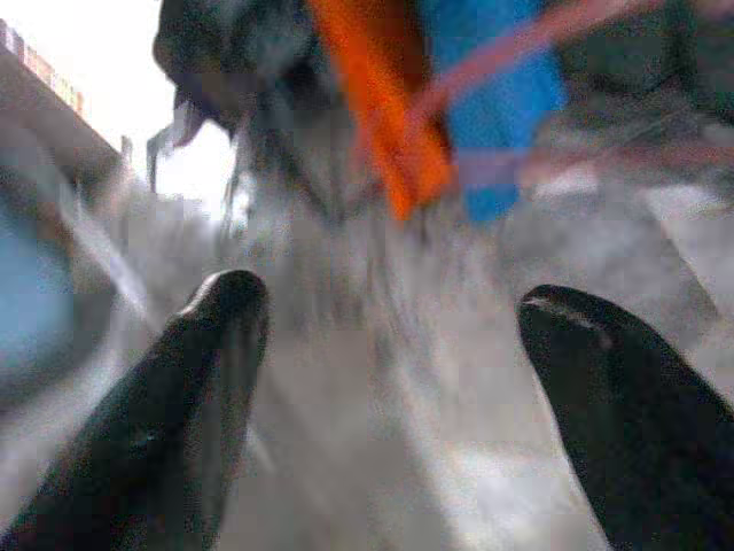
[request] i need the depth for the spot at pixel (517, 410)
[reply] ~80.3 cm.
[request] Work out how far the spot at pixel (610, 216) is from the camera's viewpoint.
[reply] ~93.3 cm.
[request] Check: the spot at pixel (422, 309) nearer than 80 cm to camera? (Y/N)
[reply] N.
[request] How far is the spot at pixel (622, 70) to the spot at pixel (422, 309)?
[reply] ~68.0 cm.
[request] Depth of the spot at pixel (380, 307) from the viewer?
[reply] ~113.2 cm.
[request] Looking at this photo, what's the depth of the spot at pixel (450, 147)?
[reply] ~85.5 cm.
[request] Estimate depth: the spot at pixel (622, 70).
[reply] ~100.5 cm.
